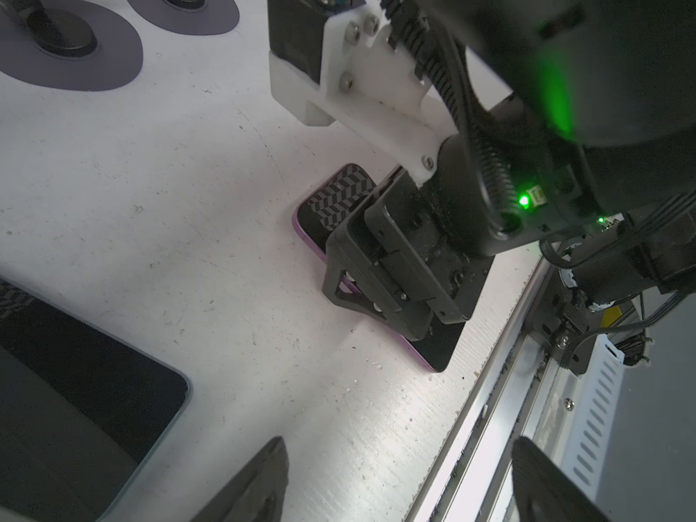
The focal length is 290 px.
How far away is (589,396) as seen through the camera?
0.228 m

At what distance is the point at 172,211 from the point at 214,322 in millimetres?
77

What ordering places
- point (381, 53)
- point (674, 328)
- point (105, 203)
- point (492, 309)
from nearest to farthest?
point (381, 53) < point (105, 203) < point (492, 309) < point (674, 328)

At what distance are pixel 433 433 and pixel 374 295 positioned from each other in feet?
0.398

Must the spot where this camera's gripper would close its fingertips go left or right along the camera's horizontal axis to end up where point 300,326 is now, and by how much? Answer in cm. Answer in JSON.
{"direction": "left", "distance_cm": 4.5}

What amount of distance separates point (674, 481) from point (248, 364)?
0.383 metres

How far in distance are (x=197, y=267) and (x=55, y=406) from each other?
0.087 m

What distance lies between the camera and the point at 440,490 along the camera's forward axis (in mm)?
176

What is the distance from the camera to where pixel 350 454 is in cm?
17.6

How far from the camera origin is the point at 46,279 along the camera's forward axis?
0.186 metres

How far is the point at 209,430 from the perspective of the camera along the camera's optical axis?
0.168 meters

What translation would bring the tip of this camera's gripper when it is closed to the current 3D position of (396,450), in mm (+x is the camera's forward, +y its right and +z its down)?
(93, 17, 59)

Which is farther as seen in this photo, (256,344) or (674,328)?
(674,328)

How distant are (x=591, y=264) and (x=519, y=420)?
0.153m

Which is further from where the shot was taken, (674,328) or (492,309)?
(674,328)

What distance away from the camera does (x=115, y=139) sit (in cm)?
23.0

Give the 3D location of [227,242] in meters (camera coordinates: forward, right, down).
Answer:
(0.216, -0.080, -0.010)

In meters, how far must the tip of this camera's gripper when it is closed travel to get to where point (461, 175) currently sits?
0.097

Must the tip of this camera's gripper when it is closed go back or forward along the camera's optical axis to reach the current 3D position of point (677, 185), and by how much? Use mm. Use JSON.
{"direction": "back", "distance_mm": 17}

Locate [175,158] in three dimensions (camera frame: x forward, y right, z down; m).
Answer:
(0.234, -0.118, -0.066)

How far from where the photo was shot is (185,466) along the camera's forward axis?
0.160 m

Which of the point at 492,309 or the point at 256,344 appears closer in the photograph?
the point at 256,344

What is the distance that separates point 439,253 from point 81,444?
18.7 centimetres

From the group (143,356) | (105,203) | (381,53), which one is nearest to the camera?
(381,53)

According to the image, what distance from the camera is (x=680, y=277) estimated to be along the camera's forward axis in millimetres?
191

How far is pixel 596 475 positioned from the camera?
199 mm

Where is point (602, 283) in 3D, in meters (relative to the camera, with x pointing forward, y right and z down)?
(0.239, 0.237, 0.018)
